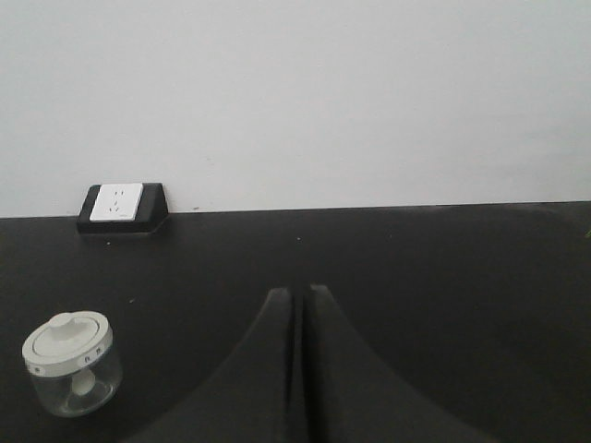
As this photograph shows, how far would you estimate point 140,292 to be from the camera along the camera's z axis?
672mm

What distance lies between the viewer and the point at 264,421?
2.57 inches

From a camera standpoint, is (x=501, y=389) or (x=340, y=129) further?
(x=340, y=129)

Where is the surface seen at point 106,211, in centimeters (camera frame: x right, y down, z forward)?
(-36.6, 1.0, 86.4)

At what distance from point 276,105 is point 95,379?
1.774 feet

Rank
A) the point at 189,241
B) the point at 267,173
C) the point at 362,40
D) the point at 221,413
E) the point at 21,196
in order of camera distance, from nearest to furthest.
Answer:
the point at 221,413 → the point at 362,40 → the point at 189,241 → the point at 267,173 → the point at 21,196

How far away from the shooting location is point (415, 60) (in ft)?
2.514

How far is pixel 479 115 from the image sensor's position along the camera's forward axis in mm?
802

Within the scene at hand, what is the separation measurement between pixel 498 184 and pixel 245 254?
0.493 meters

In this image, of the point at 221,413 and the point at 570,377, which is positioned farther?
the point at 570,377

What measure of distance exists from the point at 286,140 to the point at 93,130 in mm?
375

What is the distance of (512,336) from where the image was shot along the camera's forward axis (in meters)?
0.531

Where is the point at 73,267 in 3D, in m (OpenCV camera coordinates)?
(-0.374, 0.101, 0.755)

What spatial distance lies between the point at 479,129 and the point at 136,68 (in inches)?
24.61

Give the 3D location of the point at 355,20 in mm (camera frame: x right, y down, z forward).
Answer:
(95, -305, 743)

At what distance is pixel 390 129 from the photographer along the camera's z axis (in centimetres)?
82.6

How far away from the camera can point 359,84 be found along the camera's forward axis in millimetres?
792

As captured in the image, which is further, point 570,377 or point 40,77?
point 40,77

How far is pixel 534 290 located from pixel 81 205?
85.2cm

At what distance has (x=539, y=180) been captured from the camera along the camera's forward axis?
33.41 inches

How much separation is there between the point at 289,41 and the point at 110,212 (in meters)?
0.462

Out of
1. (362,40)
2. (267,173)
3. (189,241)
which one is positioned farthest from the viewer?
(267,173)

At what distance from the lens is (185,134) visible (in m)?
0.863
